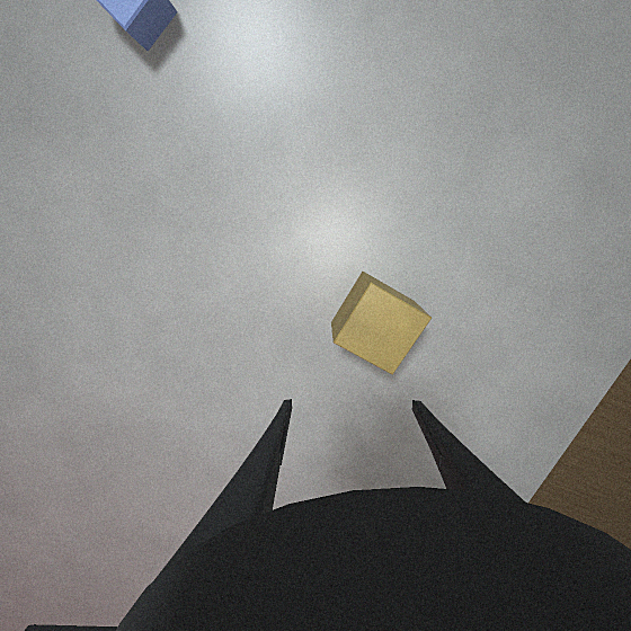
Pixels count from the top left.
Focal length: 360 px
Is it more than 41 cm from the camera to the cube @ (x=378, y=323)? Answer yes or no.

no

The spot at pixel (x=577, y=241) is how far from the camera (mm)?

about 265 mm

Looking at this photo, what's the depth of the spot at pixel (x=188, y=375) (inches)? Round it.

about 12 in

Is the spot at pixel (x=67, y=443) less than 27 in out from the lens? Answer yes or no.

yes

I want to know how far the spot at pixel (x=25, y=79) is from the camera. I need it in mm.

about 240 mm

